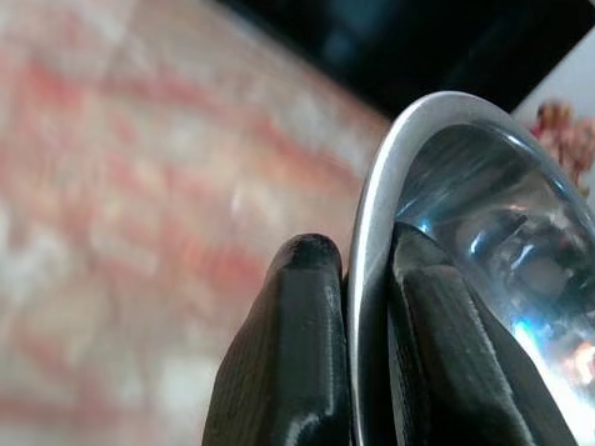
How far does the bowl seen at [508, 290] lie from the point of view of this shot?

Approximately 0.182 m

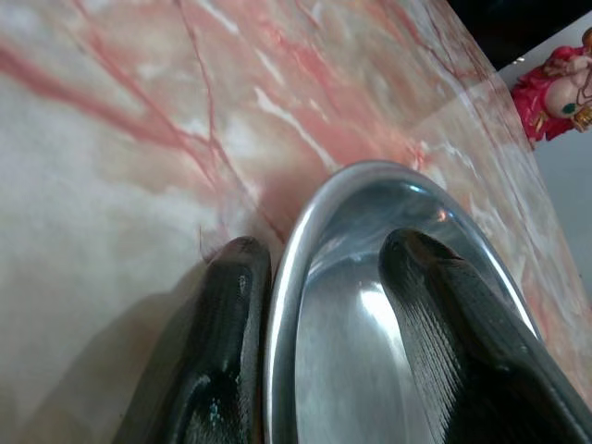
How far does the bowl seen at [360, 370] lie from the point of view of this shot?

Approximately 0.142 m

